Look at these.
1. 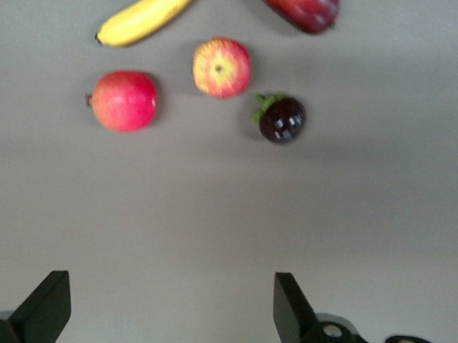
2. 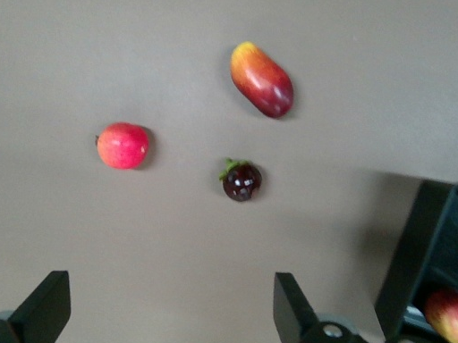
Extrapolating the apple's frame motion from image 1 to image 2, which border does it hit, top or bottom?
bottom
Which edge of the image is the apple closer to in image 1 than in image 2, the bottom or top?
top
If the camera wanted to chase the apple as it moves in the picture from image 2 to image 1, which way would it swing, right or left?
right
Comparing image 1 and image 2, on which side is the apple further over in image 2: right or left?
left
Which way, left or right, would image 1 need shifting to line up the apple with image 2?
left
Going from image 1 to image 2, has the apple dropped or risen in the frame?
dropped
